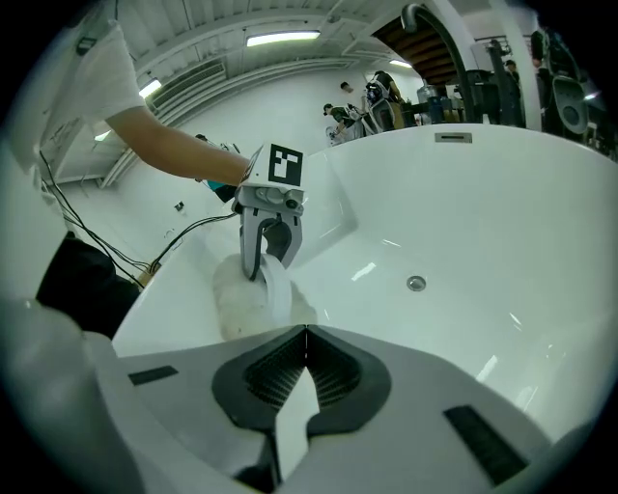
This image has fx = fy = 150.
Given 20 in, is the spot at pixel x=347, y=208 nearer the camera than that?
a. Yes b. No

b. No

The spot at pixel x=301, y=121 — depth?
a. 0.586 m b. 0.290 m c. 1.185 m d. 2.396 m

d. 2.396 m

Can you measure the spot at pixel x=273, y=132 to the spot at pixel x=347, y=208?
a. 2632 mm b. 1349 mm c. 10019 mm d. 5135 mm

a. 2632 mm

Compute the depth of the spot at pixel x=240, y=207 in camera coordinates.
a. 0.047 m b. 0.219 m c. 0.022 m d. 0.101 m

b. 0.219 m

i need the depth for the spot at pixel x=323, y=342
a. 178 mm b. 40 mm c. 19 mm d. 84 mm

d. 84 mm

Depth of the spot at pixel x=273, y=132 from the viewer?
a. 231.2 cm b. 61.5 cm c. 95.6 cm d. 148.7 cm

a. 231.2 cm

